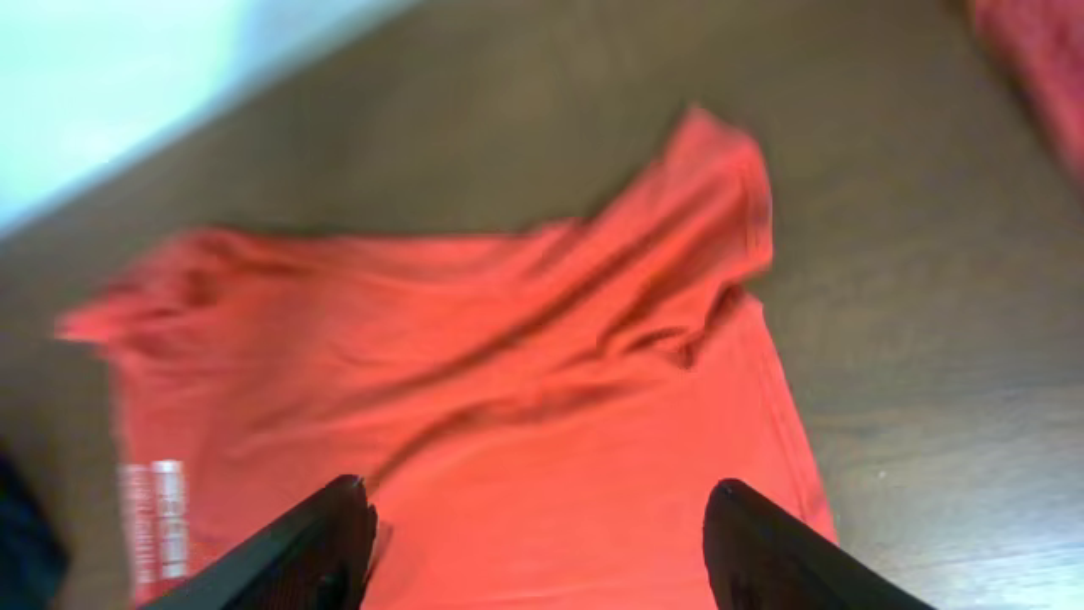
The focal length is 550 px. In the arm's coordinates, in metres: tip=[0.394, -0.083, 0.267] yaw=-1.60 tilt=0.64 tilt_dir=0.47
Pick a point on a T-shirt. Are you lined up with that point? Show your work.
T-shirt: at (529, 373)
Where the gripper would land if it went straight down: (681, 407)
Error right in the image ≈ -0.106 m
Error up in the image ≈ 0.021 m
Image right, in the arm's axes = (cos(yaw), sin(yaw)) = (cos(-1.60), sin(-1.60)) = (-0.029, -1.000)
Image up, in the arm's axes = (-sin(yaw), cos(yaw)) = (1.000, -0.029)
Move = error right × image right + error up × image up = -0.106 × (-0.029, -1.000) + 0.021 × (1.000, -0.029) = (0.024, 0.105) m
Target = tip + move = (0.394, -0.083) + (0.024, 0.105) = (0.418, 0.022) m
Distance to move = √(0.024² + 0.105²) = 0.108 m
Lined up (within 0.02 m)? 0.108 ≥ 0.02, so no
